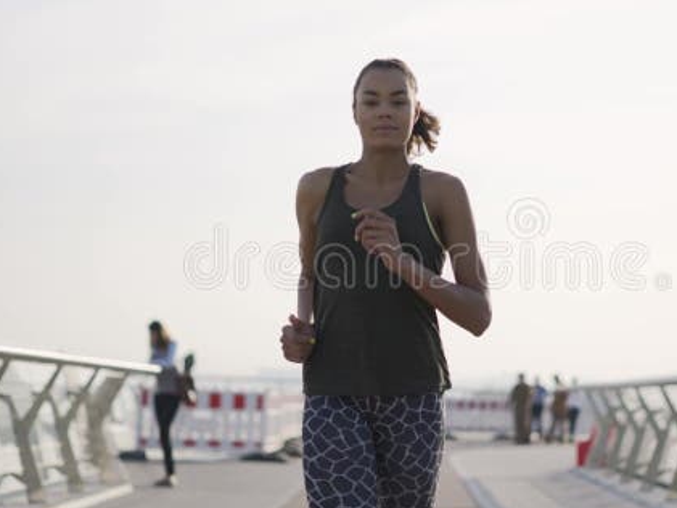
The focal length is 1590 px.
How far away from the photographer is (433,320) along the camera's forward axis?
438 centimetres

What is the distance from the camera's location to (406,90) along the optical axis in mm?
4407

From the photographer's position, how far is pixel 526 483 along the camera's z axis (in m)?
19.6

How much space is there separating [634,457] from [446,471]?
4404 millimetres

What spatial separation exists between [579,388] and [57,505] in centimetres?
1230

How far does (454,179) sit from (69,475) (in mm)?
10079

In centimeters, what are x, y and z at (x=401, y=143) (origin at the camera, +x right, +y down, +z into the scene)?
(17, -31, 442)

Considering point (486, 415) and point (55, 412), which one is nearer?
point (55, 412)

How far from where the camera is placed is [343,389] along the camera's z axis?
424 centimetres

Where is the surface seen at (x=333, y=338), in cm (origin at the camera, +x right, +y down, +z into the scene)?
(-1, 23, 429)

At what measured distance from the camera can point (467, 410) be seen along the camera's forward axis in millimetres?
43901

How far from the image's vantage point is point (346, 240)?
429 cm

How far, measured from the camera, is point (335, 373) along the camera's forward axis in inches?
168

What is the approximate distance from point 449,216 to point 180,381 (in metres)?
12.9

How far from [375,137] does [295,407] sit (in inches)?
1066

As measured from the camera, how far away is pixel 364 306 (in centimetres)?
427

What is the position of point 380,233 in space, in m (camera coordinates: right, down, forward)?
(0.11, -0.05, 4.08)

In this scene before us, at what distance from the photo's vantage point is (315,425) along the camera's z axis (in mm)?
4279

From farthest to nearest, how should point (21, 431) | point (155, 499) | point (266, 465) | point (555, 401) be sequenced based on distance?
point (555, 401) > point (266, 465) > point (155, 499) > point (21, 431)

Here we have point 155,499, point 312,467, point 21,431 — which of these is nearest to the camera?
point 312,467

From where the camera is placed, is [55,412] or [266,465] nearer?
[55,412]

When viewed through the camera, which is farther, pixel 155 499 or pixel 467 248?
pixel 155 499

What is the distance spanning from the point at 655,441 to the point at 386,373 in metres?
13.6
